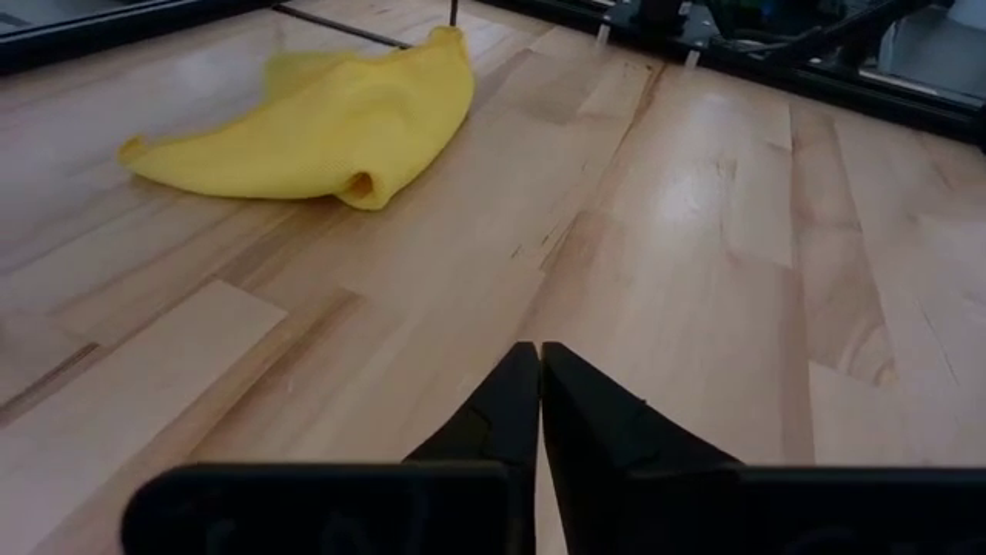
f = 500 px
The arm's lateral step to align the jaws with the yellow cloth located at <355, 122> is 9.6 cm left.
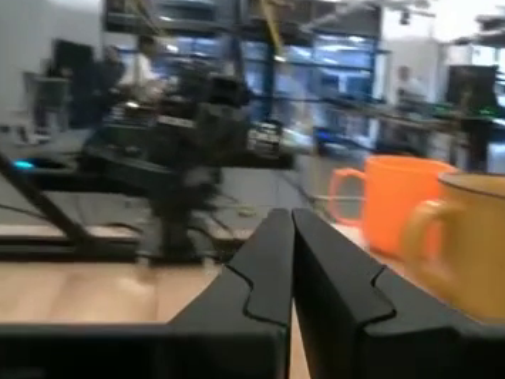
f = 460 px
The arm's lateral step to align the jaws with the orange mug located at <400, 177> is 12.8 cm right.
